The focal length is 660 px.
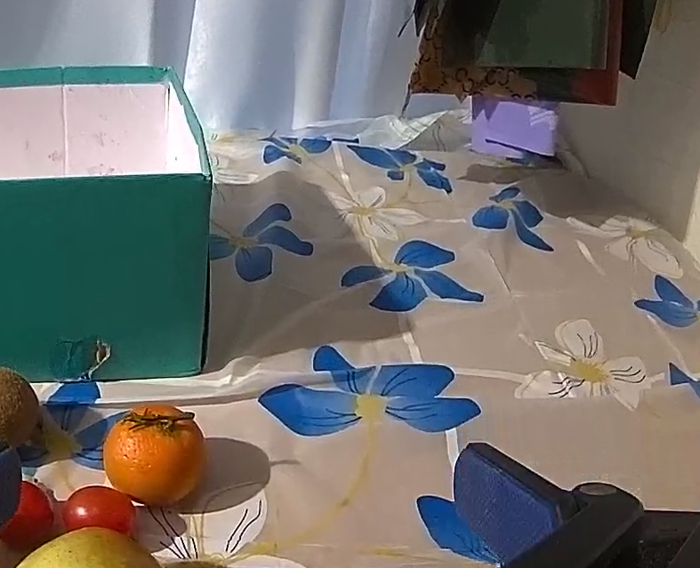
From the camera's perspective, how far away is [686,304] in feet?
1.54

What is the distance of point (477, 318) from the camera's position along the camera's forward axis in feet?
1.35

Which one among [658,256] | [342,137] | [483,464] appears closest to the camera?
[483,464]

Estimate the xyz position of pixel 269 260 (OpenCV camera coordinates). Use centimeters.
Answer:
(-5.2, -1.5, 43.1)

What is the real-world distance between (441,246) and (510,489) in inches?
15.31

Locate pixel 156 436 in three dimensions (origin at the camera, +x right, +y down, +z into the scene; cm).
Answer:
(-7.1, 5.7, 23.6)

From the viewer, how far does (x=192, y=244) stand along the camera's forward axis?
28.2 cm

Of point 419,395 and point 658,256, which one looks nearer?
point 419,395

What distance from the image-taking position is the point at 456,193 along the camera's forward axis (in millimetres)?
595

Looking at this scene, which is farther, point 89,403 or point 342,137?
point 342,137

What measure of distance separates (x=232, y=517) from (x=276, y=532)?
1.9 centimetres

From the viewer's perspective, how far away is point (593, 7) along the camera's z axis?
1.247ft

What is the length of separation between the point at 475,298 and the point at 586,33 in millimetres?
189

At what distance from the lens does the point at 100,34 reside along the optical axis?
1.806 ft

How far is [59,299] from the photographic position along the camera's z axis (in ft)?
0.90

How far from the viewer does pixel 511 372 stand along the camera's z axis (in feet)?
1.21

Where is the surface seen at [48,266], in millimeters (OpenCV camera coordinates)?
(-128, -8, 263)

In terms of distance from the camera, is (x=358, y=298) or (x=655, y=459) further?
(x=358, y=298)

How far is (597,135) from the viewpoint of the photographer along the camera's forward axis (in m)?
0.66

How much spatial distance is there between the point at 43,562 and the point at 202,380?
0.526ft

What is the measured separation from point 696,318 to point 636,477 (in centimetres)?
20.1

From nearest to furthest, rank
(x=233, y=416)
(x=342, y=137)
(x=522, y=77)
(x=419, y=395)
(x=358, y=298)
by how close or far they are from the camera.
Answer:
(x=233, y=416) → (x=419, y=395) → (x=358, y=298) → (x=522, y=77) → (x=342, y=137)

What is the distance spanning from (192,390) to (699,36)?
1.729 ft
